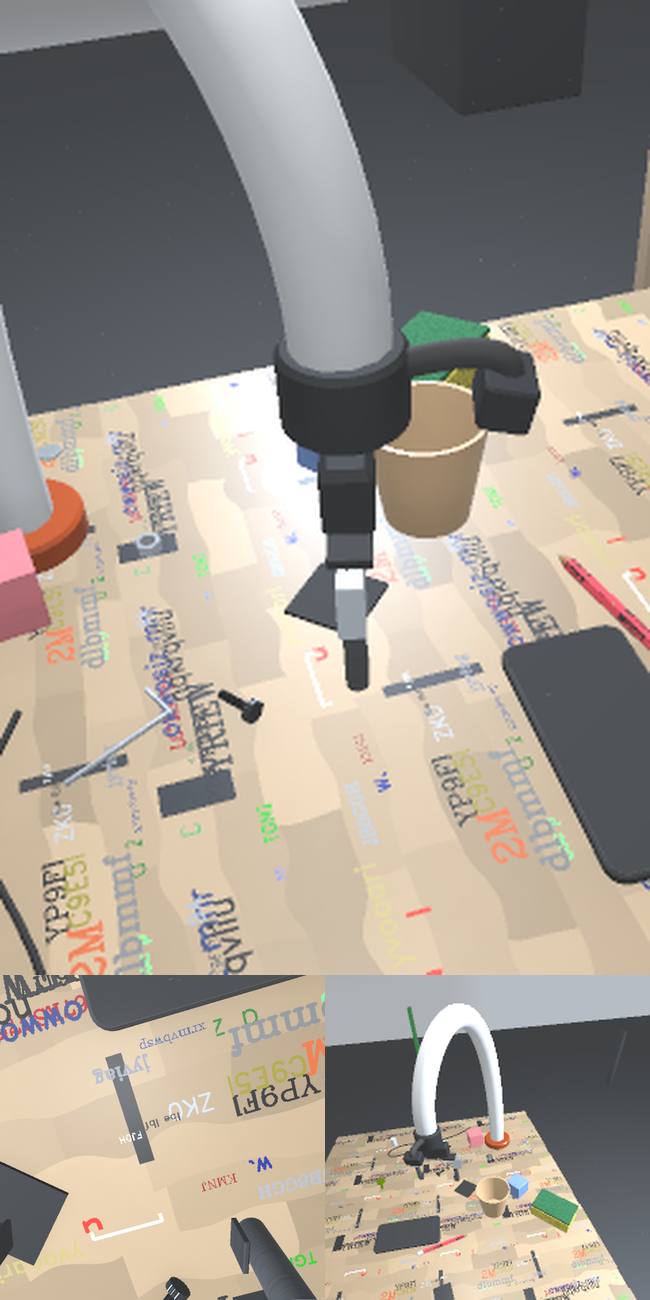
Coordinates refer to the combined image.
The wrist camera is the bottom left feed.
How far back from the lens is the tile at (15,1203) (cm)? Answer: 20.0 cm
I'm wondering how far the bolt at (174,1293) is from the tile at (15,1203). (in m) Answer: 0.102 m
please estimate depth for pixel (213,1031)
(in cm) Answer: 18.5 cm
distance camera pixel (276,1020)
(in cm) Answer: 18.5 cm
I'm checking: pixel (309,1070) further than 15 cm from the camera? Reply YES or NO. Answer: YES
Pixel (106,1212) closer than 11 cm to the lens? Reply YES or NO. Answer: NO
